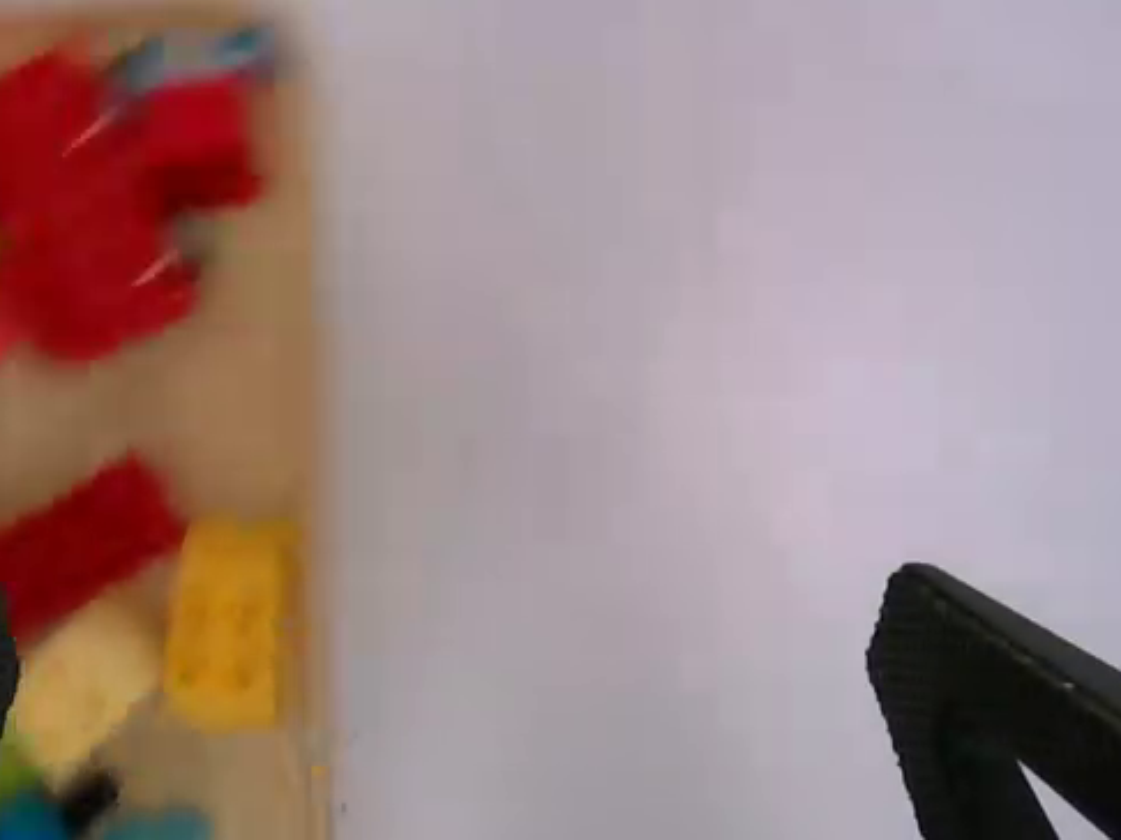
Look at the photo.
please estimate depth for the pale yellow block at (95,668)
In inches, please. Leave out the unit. 10.6
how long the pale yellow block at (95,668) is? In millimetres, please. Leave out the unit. 48
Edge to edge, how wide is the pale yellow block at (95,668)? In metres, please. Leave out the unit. 0.034
